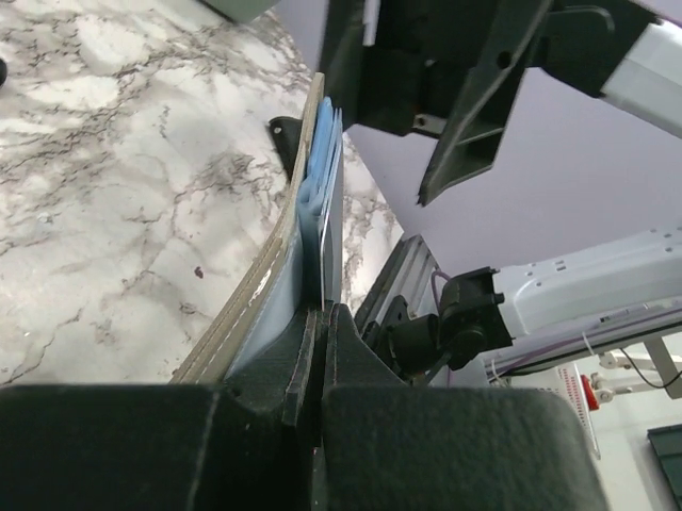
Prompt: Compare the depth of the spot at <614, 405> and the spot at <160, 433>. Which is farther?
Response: the spot at <614, 405>

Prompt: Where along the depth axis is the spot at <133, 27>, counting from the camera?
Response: 36.5 centimeters

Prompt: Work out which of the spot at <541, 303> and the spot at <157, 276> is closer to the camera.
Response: the spot at <157, 276>

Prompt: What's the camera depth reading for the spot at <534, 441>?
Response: 3.1 centimeters

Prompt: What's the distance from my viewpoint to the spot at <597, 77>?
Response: 28.4 centimeters

